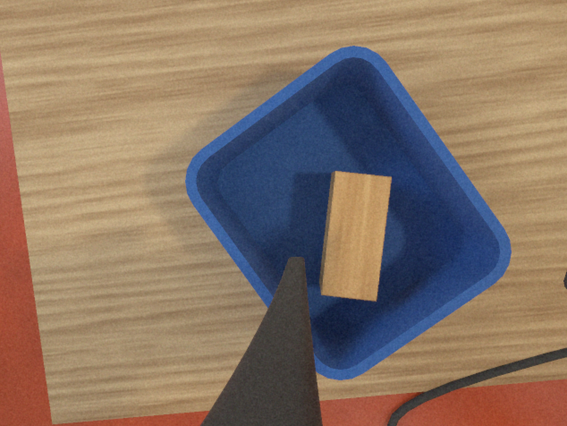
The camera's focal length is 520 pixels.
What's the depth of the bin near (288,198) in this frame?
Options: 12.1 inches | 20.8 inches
12.1 inches
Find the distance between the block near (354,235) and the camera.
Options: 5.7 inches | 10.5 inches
10.5 inches
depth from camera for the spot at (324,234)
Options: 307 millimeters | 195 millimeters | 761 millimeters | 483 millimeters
307 millimeters
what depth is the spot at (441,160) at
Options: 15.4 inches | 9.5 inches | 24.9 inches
9.5 inches
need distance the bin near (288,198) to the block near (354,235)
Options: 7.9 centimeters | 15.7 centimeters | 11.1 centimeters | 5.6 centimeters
5.6 centimeters
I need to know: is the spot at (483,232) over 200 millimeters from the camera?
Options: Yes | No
Yes
